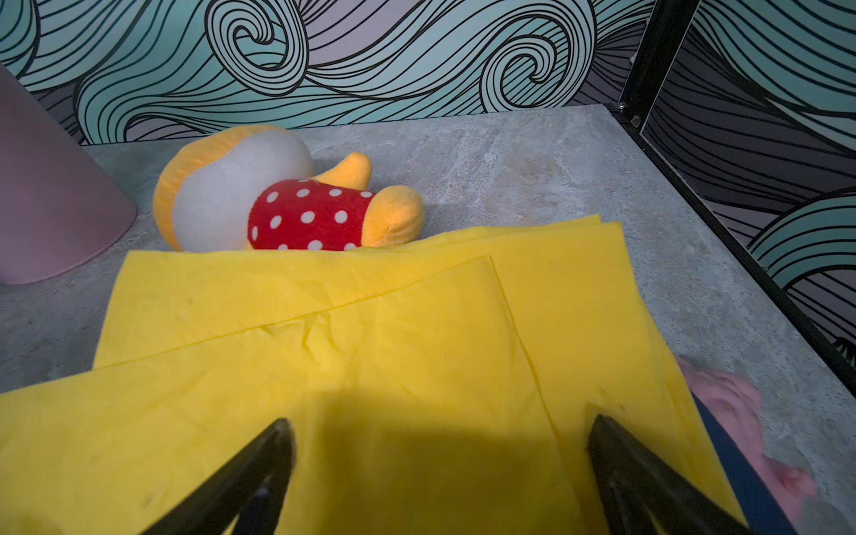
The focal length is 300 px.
Is the fingertip distance to the flat yellow paper sheets at (x=417, y=333) shorter than 2 cm? True or false?
False
